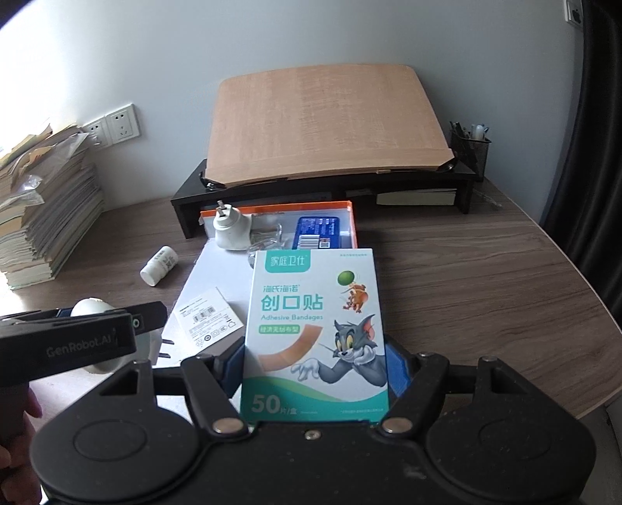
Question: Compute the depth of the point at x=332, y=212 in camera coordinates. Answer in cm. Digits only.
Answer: 40.0

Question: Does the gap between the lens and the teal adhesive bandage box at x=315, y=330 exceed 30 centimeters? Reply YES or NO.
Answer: NO

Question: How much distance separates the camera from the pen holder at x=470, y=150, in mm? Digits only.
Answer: 493

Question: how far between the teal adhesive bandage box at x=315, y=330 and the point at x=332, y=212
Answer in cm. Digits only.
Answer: 29.5

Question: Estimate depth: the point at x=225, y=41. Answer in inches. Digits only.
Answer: 16.3

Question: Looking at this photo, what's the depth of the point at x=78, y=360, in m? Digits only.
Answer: 0.087

